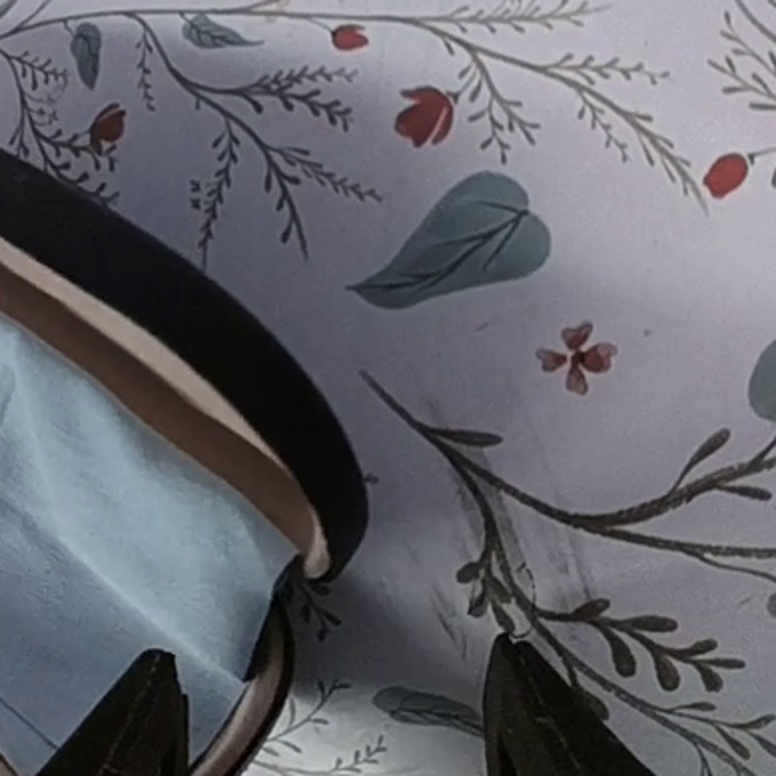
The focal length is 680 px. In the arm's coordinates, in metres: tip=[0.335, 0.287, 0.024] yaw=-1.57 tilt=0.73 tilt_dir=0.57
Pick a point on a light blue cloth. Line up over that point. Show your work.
Light blue cloth: at (32, 535)
Spot straight below the gripper: (375, 650)
Gap right in the image ≈ -0.060 m
Gap up in the image ≈ 0.018 m
Image right, in the arm's axes = (cos(yaw), sin(yaw)) = (cos(-1.57), sin(-1.57)) = (0.001, -1.000)
Image up, in the arm's axes = (-sin(yaw), cos(yaw)) = (1.000, 0.001)
Move = gap right × image right + gap up × image up = -0.060 × (0.001, -1.000) + 0.018 × (1.000, 0.001) = (0.018, 0.060) m
New position = tip + move = (0.335, 0.287) + (0.018, 0.060) = (0.353, 0.347) m
Distance to move = √(0.018² + 0.060²) = 0.063 m
Lined up before moving (within 0.02 m)? 0.063 ≥ 0.02, so no
